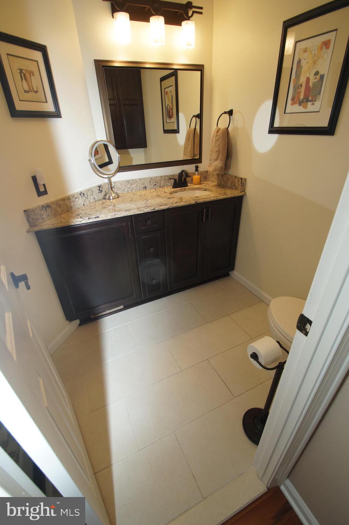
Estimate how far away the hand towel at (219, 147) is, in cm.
200.6
